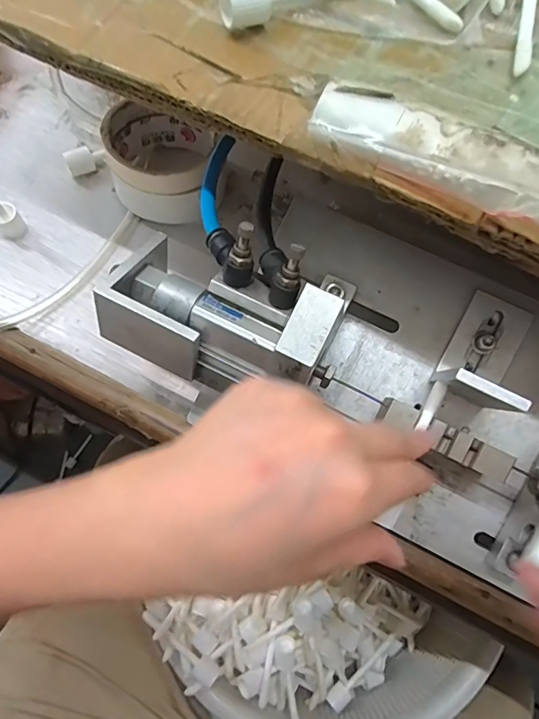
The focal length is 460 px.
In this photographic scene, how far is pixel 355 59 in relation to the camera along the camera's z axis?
9.05 inches

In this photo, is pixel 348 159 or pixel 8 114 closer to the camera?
pixel 348 159

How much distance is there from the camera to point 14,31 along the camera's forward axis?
0.791 feet

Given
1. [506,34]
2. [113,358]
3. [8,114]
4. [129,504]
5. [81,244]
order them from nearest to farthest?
[129,504]
[506,34]
[113,358]
[81,244]
[8,114]

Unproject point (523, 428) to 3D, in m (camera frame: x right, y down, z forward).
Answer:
(0.148, 0.041, 0.266)

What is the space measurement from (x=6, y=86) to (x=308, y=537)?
1.523ft

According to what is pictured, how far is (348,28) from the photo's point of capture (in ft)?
0.770

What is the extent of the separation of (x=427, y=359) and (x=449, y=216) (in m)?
0.103

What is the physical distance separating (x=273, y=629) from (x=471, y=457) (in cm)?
26.4

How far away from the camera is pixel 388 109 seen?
0.197m

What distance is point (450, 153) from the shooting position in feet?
0.616

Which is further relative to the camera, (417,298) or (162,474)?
(417,298)

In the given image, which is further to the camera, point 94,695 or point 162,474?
point 94,695

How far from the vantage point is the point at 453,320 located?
0.903ft

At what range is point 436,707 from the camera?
39.7cm

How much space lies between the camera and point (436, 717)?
1.294ft

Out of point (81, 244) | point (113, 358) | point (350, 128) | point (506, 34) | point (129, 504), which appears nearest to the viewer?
point (129, 504)

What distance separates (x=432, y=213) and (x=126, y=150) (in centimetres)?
27.1

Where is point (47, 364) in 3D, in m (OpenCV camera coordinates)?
(-0.150, 0.004, 0.314)

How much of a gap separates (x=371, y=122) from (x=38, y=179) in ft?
0.985

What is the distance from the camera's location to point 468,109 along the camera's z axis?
0.212m

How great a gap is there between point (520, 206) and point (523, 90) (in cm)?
8.1

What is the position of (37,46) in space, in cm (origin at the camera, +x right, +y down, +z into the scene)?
(-11.9, -15.9, 24.2)
